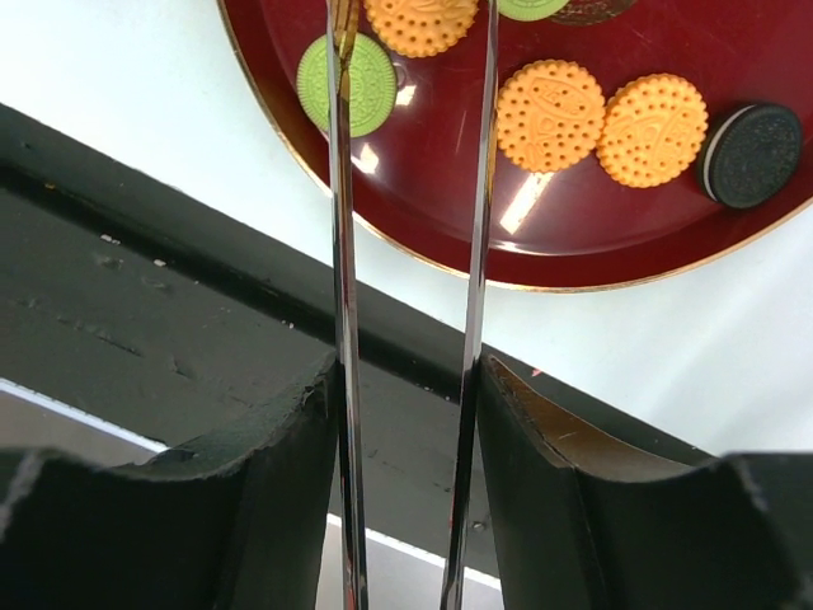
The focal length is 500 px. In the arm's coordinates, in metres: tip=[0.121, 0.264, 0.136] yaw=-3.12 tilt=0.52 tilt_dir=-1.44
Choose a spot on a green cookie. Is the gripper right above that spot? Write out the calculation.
Green cookie: pixel (371, 66)
Where the gripper would land: (422, 270)
Gap right in the image ≈ -0.023 m
Gap up in the image ≈ 0.090 m
Image right, in the arm's axes = (cos(yaw), sin(yaw)) = (cos(-3.12), sin(-3.12)) = (-1.000, -0.022)
Image up, in the arm's axes = (-sin(yaw), cos(yaw)) = (0.022, -1.000)
Move = gap right · image right + gap up · image up = -0.023 · (-1.000, -0.022) + 0.090 · (0.022, -1.000) = (0.025, -0.089) m
New position = tip + move = (0.121, 0.264) + (0.025, -0.089) = (0.146, 0.175) m
Distance to move = √(0.025² + (-0.089)²) = 0.092 m
Lined up (within 0.02 m)? 0.092 ≥ 0.02, so no
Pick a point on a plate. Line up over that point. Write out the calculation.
Plate: pixel (572, 229)
Where the gripper would land: (422, 270)
Gap right in the image ≈ 0.074 m
Gap up in the image ≈ 0.015 m
Image right, in the arm's axes = (cos(yaw), sin(yaw)) = (cos(-3.12), sin(-3.12)) = (-1.000, -0.022)
Image up, in the arm's axes = (-sin(yaw), cos(yaw)) = (0.022, -1.000)
Move = gap right · image right + gap up · image up = 0.074 · (-1.000, -0.022) + 0.015 · (0.022, -1.000) = (-0.074, -0.017) m
New position = tip + move = (0.121, 0.264) + (-0.074, -0.017) = (0.047, 0.247) m
Distance to move = √((-0.074)² + (-0.017)²) = 0.076 m
Lined up before the move (within 0.02 m)? 0.076 ≥ 0.02, so no
